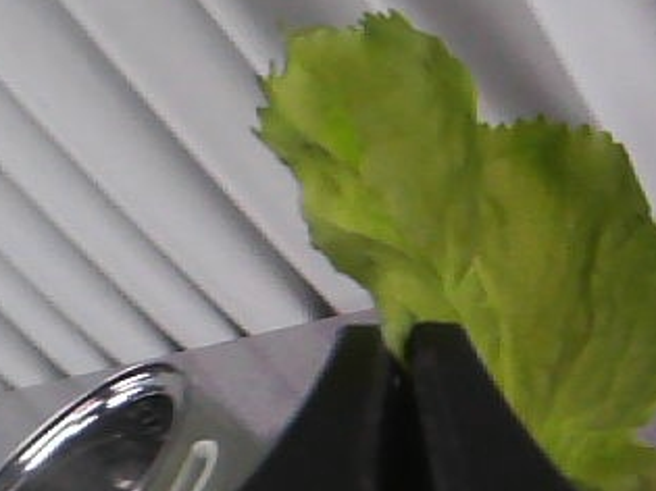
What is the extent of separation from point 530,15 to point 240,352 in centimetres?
51.5

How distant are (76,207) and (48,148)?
7.4 centimetres

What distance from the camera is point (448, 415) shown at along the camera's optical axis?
0.313 feet

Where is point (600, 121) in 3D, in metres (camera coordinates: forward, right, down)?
(0.652, 0.176, -0.079)

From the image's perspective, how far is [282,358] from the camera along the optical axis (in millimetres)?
965

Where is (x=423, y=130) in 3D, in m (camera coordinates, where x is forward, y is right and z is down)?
(0.123, 0.012, -0.014)

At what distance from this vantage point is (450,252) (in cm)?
12.7

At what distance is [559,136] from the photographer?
0.421 feet

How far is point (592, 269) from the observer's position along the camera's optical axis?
131 mm

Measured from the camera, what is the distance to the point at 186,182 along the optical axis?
37.41 inches

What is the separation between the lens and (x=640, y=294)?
133mm

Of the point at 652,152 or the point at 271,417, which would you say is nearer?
the point at 652,152

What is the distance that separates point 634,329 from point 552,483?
5.4 centimetres

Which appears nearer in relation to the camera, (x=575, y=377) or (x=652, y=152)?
(x=575, y=377)

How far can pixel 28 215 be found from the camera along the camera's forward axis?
114.1 cm

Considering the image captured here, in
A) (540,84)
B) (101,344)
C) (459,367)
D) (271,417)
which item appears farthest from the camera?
(101,344)

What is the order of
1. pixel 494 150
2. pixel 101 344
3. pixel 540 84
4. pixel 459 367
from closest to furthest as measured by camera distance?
pixel 459 367 < pixel 494 150 < pixel 540 84 < pixel 101 344

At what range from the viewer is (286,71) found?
0.404ft

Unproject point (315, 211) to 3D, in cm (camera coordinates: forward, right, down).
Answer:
(13.3, -0.2, -0.4)

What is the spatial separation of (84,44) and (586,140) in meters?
0.804

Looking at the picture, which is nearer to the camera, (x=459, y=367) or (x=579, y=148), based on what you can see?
(x=459, y=367)

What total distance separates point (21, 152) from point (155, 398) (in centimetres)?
40.2

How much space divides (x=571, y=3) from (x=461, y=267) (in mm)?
511
